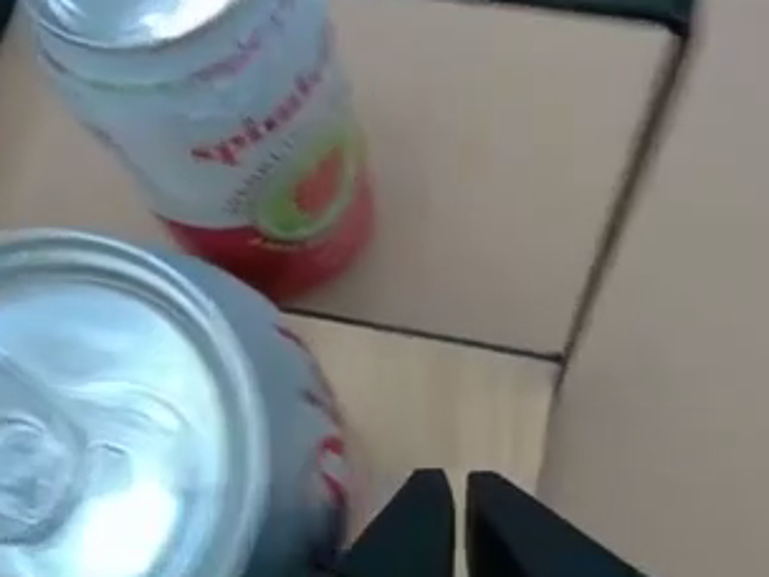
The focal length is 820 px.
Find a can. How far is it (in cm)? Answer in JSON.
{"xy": [188, 56], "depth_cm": 15.8}
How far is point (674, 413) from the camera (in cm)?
24.4
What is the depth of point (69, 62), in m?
0.162
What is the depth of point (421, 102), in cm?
28.9
